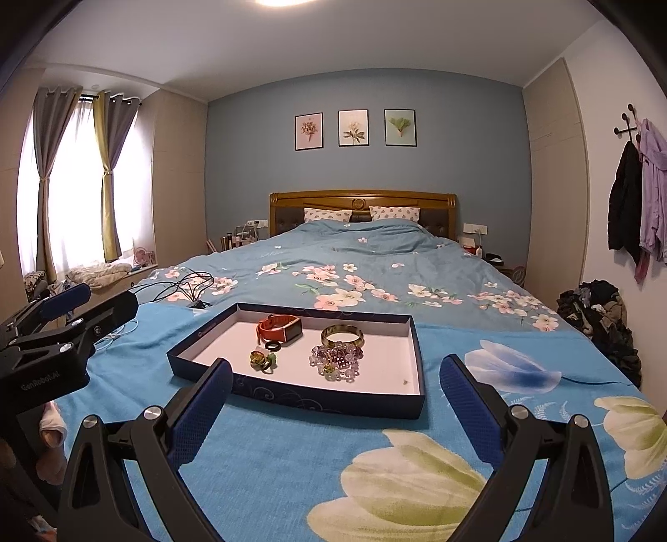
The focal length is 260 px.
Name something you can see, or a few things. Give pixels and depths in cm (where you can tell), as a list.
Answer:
- blue floral bedspread (292, 459): 17.6 cm
- jewelry tray (209, 362)

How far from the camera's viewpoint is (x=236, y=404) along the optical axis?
237 mm

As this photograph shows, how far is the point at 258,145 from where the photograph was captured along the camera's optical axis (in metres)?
2.367

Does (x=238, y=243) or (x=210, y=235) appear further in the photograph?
(x=210, y=235)

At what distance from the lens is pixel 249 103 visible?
222.3 centimetres

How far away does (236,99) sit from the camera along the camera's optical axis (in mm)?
2230

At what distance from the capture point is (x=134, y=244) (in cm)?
213.0

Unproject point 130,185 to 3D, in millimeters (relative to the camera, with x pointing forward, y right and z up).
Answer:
(1836, -2088, 1054)

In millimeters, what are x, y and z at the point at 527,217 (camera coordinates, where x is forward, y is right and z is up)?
(1955, 1924, 718)

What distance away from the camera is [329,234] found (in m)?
2.011

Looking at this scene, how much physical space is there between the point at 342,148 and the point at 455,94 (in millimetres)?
1307

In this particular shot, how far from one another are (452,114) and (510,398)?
258.9 centimetres

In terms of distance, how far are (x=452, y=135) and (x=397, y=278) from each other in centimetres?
188.0

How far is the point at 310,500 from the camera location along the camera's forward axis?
0.138m

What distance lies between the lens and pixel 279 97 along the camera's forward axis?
214.6cm

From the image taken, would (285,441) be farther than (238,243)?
No

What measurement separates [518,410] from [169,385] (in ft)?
1.090
